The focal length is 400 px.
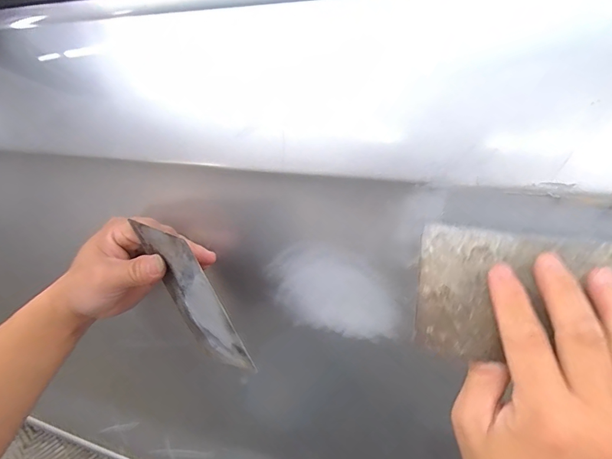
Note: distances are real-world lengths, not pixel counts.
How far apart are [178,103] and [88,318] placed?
0.913 ft

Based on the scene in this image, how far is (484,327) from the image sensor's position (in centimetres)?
22.5

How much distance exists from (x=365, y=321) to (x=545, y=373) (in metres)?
0.139

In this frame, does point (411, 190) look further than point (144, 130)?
No

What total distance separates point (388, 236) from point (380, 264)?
0.022m

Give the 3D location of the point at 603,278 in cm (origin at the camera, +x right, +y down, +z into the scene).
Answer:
(14.8, 2.4, 21.2)

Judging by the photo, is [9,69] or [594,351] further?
[9,69]

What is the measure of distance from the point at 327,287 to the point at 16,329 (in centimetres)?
24.2

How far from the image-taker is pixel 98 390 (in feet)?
1.832

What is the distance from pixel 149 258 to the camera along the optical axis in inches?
11.79

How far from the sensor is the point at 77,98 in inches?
17.93

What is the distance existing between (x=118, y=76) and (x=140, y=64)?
0.031 meters

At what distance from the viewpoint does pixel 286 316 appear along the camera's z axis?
34.0 cm

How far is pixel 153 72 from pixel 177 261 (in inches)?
9.38

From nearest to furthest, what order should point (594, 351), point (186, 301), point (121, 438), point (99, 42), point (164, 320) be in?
1. point (594, 351)
2. point (186, 301)
3. point (99, 42)
4. point (164, 320)
5. point (121, 438)

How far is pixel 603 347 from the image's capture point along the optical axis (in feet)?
0.627

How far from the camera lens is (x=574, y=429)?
17.8 cm

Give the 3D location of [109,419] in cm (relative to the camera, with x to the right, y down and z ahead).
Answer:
(-31.1, 30.0, 62.2)

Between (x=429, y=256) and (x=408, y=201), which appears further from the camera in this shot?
(x=408, y=201)

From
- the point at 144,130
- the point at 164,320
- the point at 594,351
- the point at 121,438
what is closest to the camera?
the point at 594,351

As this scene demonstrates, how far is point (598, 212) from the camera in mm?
240

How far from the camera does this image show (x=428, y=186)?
26.2 centimetres

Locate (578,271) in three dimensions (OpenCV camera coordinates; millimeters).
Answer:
(144, 22, 226)
